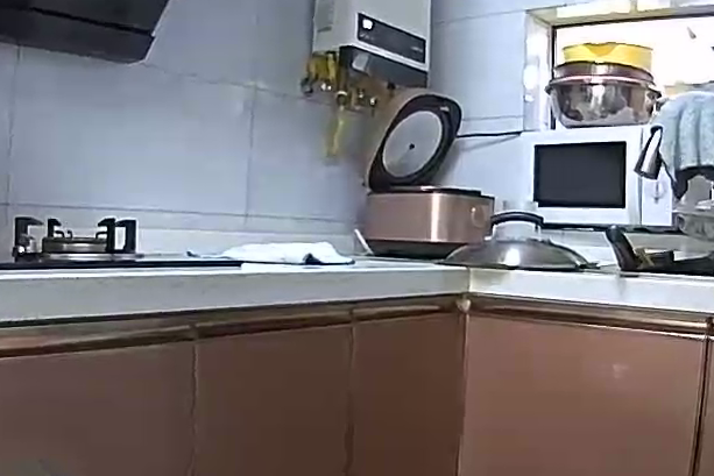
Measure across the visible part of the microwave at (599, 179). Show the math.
Actual size ≈ 25.1 cm
Endpoints: (597, 126), (601, 228)
Apparent size = √((601 - 597)² + (228 - 126)²) = 102 px
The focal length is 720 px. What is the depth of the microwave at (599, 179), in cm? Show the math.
Depth = focal length × actual size / apparent size = 720 × 25.1 / 102 = 177.2 cm
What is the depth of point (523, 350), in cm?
124.3
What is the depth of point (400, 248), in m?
1.73
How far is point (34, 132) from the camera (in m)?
1.18
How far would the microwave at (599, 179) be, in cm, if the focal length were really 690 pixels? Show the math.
Depth = focal length × actual size / apparent size = 690 × 25.1 / 102 = 169.8 cm
